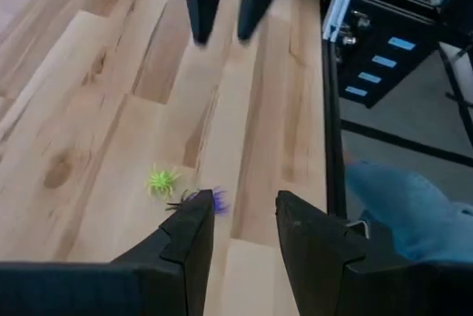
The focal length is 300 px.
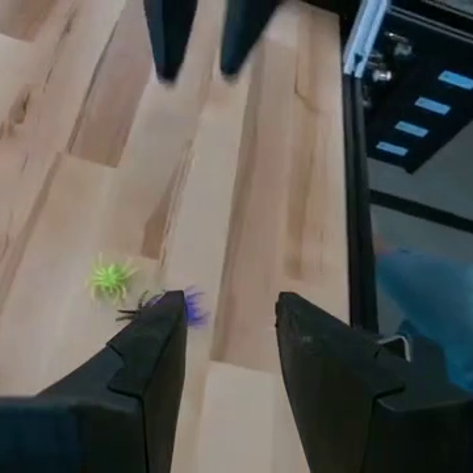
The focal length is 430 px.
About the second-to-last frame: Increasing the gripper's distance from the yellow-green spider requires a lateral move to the right.
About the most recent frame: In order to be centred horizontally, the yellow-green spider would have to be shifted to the right.
